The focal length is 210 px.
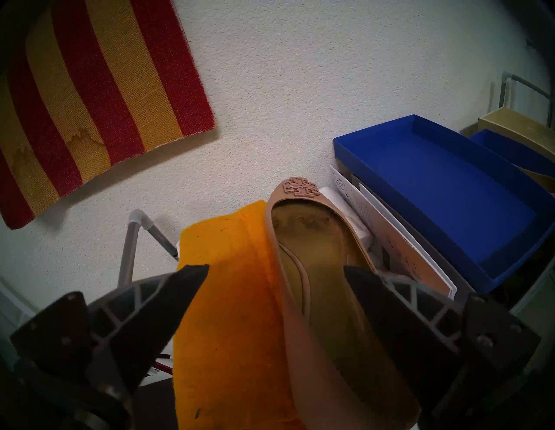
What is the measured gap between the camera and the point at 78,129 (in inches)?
8.39

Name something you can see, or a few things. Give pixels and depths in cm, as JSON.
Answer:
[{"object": "orange cloth", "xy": [228, 300], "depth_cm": 17.2}]

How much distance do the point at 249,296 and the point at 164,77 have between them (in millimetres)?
257

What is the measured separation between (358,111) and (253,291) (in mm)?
329

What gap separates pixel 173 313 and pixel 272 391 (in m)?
0.089

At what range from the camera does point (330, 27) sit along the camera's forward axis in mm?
249

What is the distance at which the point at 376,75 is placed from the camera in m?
0.311

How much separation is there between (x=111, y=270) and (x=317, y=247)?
38.4 cm

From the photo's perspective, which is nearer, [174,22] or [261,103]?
[174,22]

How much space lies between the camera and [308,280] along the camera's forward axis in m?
0.167

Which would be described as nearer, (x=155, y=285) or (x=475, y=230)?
(x=155, y=285)

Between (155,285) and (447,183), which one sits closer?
(155,285)

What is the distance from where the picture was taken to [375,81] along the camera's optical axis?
1.039ft

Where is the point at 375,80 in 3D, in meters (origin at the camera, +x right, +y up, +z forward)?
(0.161, 0.218, 0.315)

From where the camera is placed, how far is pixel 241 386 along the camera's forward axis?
121 mm

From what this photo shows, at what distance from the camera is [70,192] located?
0.771ft

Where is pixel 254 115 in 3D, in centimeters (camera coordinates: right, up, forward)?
(-3.1, 14.0, 29.1)

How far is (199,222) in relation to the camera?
255 mm
